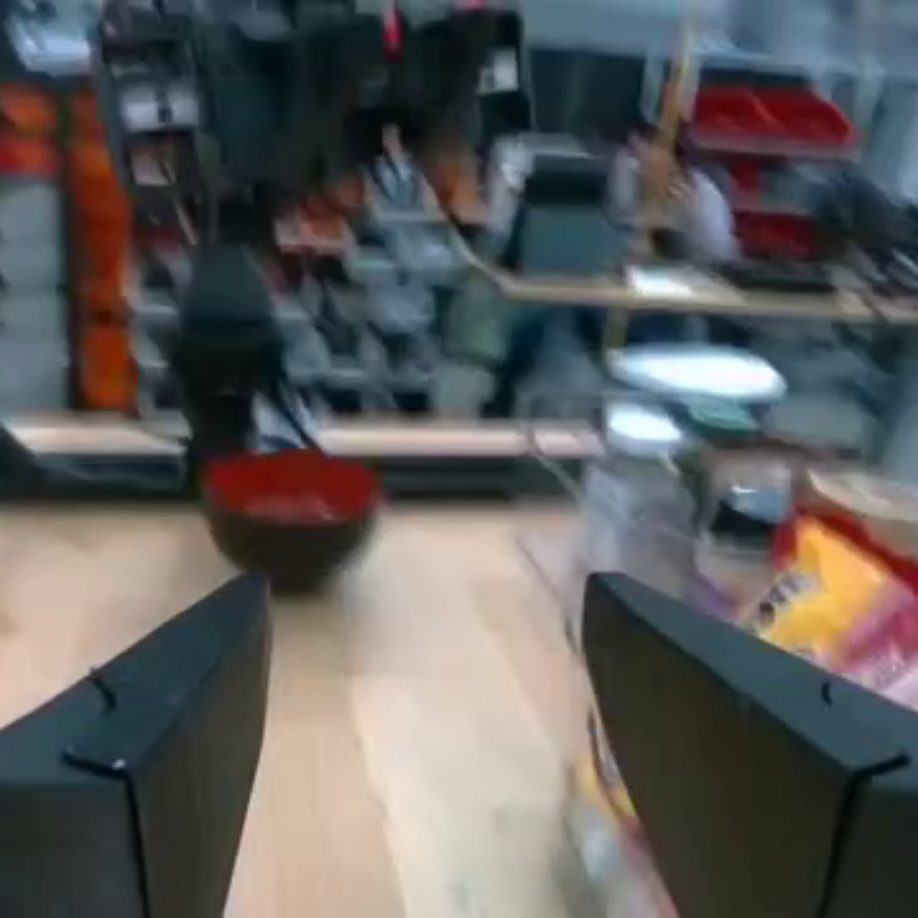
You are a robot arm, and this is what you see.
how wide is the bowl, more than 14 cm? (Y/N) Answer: N
